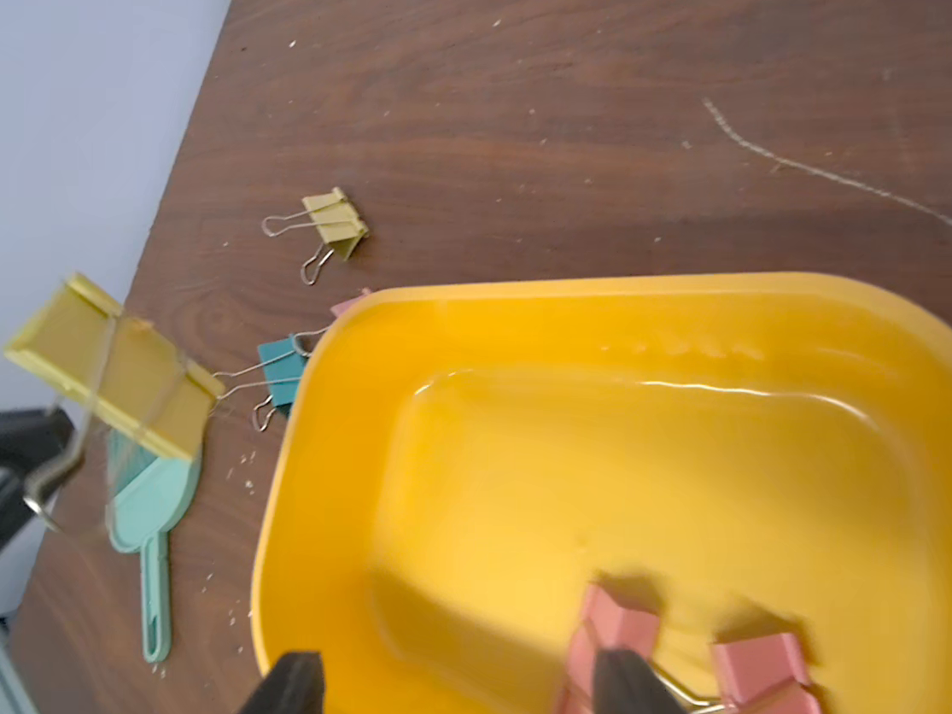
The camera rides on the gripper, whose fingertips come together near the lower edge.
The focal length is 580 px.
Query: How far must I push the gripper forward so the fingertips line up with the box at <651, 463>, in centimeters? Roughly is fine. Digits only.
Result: 12
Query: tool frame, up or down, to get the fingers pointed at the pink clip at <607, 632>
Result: down
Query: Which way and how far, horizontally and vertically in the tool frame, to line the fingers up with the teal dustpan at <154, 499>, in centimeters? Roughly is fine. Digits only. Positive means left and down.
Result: (+21, +20)
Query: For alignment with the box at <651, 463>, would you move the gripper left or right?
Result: right
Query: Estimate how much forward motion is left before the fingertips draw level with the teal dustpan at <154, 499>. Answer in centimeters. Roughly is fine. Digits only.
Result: 29
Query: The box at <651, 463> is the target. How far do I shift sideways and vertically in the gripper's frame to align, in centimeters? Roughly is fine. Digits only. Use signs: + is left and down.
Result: (-9, +5)
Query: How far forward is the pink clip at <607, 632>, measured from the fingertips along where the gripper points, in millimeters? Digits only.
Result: 83
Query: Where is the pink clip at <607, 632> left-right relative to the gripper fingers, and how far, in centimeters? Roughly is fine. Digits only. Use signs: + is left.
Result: -6
